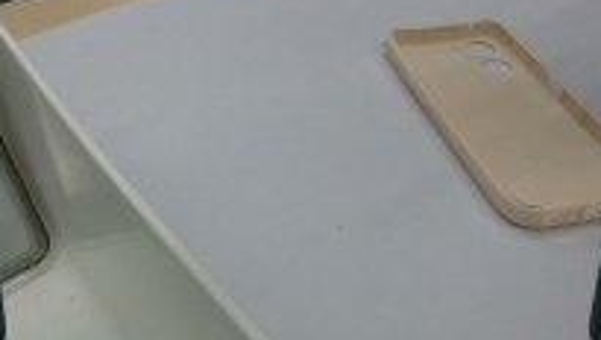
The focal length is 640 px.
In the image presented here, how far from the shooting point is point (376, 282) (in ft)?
0.87

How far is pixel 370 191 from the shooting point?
30.7 cm

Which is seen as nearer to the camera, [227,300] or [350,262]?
[227,300]

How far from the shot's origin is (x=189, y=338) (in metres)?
0.16

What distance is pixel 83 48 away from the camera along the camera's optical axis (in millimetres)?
389

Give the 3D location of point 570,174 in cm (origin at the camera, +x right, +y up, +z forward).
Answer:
(13.2, -0.2, 32.5)

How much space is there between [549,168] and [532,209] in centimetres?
4.3

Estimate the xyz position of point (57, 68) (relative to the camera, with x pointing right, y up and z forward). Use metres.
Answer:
(-0.146, 0.061, 0.370)

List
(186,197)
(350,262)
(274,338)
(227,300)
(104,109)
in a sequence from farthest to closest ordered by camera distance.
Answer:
(104,109)
(186,197)
(350,262)
(274,338)
(227,300)

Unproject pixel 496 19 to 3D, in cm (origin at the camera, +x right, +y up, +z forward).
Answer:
(13.2, 10.3, 44.7)

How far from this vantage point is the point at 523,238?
0.29m

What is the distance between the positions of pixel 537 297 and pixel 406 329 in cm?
5.9

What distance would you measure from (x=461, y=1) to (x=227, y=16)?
167 millimetres

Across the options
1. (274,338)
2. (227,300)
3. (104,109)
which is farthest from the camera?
(104,109)

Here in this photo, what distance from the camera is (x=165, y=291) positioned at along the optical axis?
6.40 inches

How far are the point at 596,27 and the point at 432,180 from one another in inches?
8.24

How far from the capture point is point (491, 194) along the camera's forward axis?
0.30 m

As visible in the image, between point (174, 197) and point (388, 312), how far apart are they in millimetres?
111

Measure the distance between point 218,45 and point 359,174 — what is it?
14.2 centimetres

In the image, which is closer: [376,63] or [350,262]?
[350,262]

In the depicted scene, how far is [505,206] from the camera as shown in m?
0.30

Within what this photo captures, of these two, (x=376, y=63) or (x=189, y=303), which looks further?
(x=376, y=63)

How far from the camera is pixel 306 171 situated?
31.5 centimetres
